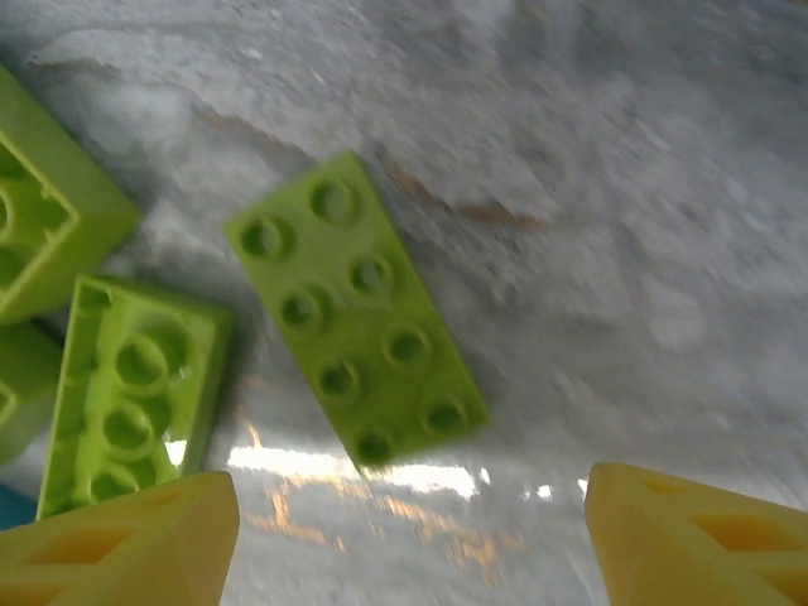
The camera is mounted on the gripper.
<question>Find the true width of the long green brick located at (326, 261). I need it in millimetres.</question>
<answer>31 millimetres</answer>
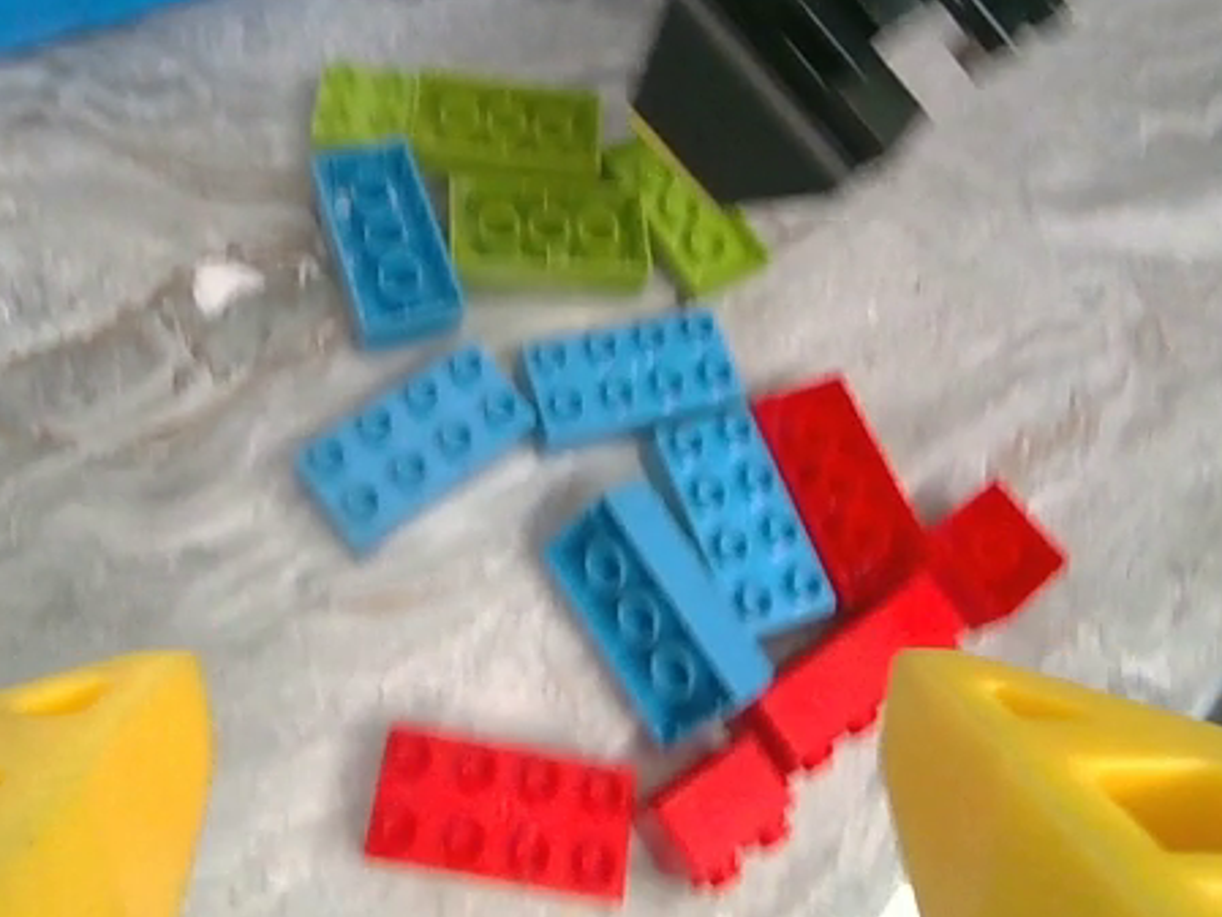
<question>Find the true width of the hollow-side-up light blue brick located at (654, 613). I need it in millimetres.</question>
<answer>36 millimetres</answer>
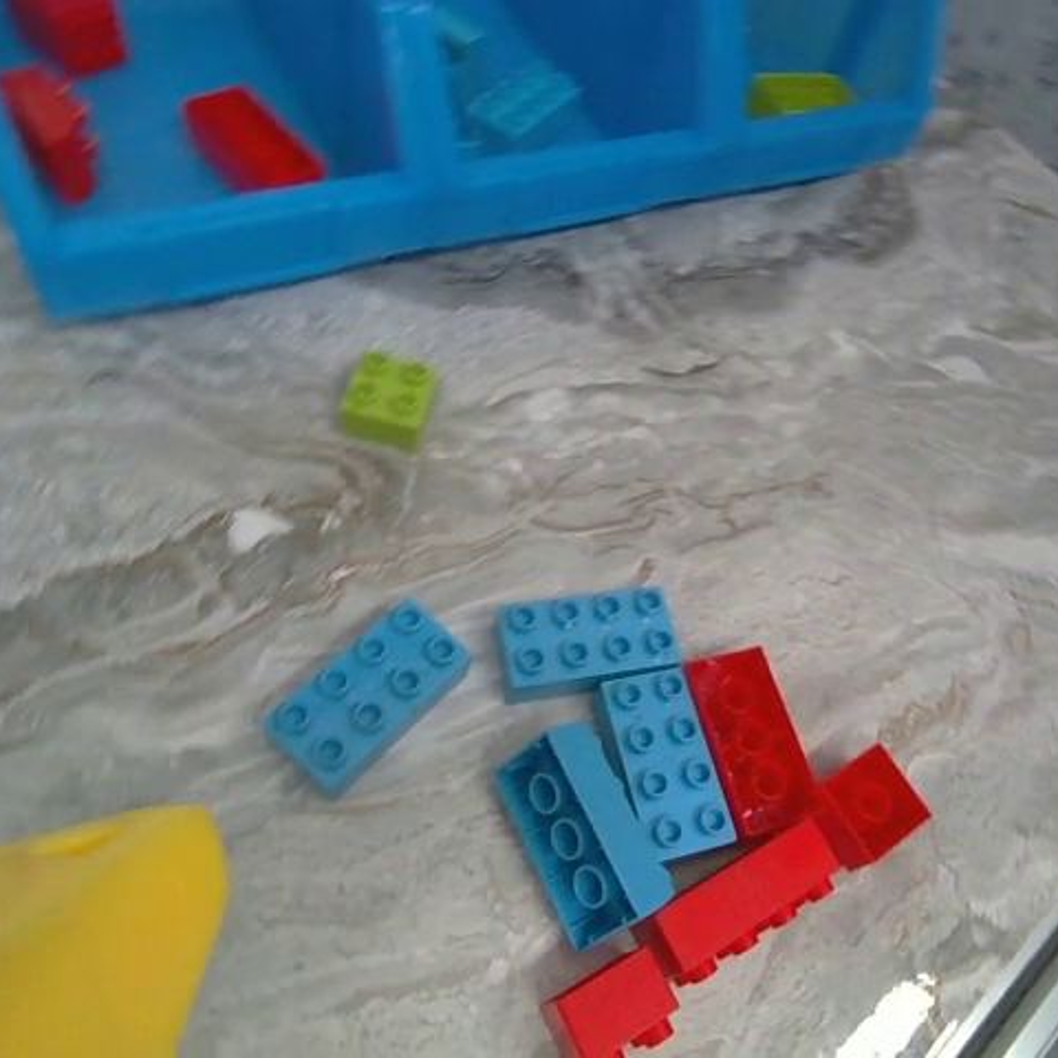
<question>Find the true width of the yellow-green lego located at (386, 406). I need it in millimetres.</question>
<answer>32 millimetres</answer>
